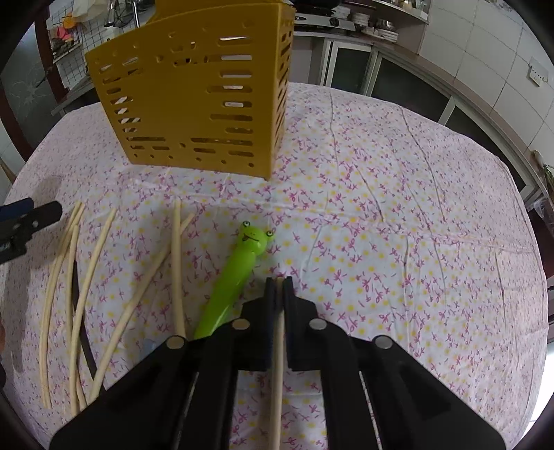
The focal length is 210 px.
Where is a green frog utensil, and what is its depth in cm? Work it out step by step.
Position in the image: (239, 273)
Edges: (217, 277), (243, 289)
Apparent size = √((243 − 217)² + (289 − 277)²) = 29 px
Actual size ≈ 1.6 cm
Depth = focal length × actual size / apparent size = 210 × 1.6 / 29 = 11.6 cm
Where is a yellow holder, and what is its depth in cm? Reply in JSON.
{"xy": [194, 100], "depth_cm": 11.4}
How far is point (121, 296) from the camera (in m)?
0.112
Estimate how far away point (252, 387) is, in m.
0.094
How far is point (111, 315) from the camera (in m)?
0.104
